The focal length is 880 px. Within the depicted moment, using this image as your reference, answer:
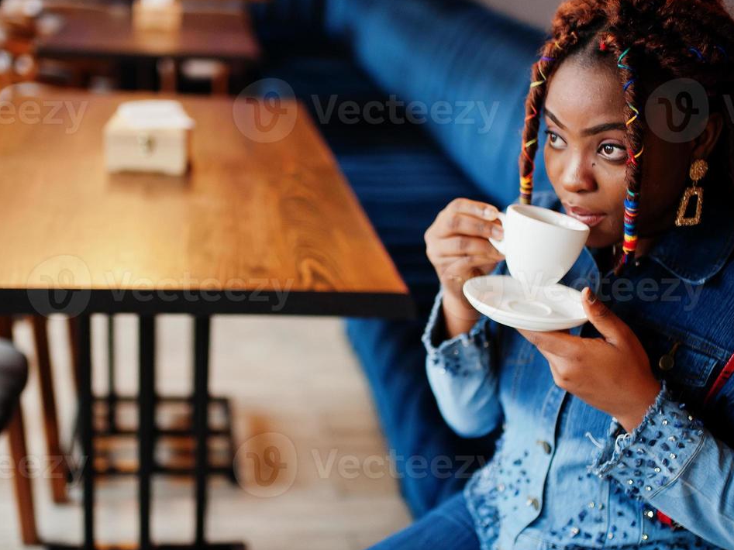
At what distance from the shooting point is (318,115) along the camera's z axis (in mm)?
3904

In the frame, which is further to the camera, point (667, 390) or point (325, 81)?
point (325, 81)

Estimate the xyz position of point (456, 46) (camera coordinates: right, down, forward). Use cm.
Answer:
(33, -85, 333)

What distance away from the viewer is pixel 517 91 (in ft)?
8.54

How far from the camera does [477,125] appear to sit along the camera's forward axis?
2.88 metres

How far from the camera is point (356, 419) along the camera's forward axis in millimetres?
2520

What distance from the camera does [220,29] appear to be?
3.83m

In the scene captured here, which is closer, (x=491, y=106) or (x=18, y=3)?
(x=491, y=106)

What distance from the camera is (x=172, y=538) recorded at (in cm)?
197

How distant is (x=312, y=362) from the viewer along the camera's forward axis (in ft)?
9.32

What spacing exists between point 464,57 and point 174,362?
149 centimetres

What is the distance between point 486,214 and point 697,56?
27cm

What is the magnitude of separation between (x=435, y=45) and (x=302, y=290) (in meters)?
2.52

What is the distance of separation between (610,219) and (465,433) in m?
0.43

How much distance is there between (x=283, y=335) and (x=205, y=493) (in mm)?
1377

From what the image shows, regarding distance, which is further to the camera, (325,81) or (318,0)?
(318,0)

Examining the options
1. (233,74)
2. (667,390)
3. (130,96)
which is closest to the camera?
(667,390)

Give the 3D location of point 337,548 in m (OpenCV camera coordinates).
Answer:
(-0.07, 0.62, 1.98)

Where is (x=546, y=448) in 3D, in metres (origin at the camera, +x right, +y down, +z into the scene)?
(0.22, 0.21, 1.10)

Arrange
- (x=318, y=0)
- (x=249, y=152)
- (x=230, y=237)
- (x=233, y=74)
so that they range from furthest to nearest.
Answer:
(x=318, y=0)
(x=233, y=74)
(x=249, y=152)
(x=230, y=237)

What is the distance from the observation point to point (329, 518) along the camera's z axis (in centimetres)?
208

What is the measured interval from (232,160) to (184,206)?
13.9 inches

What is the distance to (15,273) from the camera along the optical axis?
122 cm
